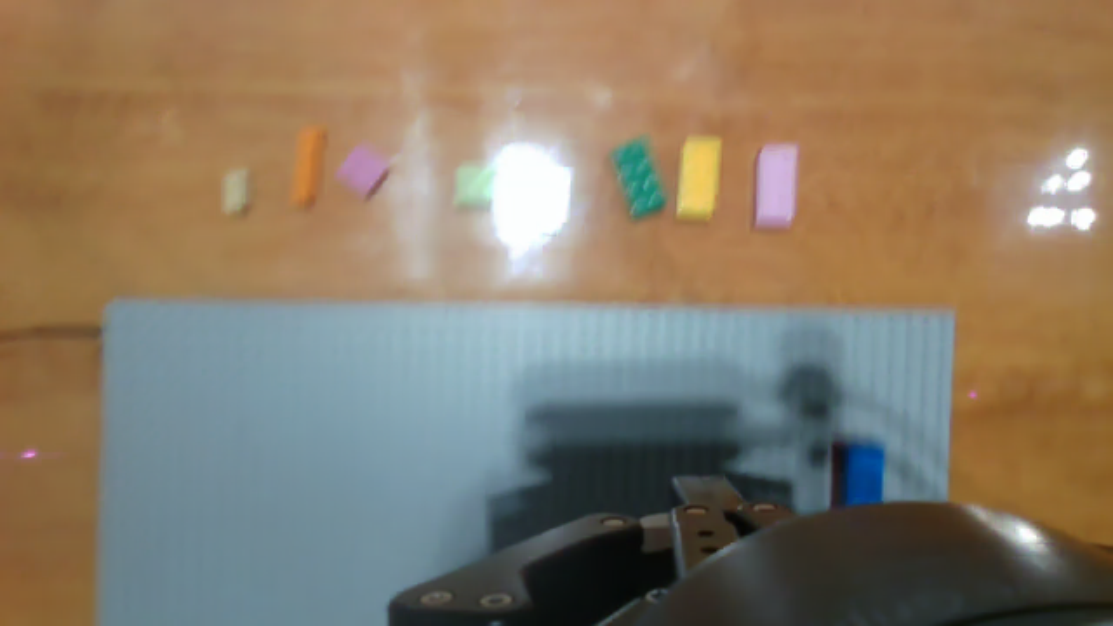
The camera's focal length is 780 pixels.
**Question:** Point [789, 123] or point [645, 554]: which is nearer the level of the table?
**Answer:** It's point [789, 123].

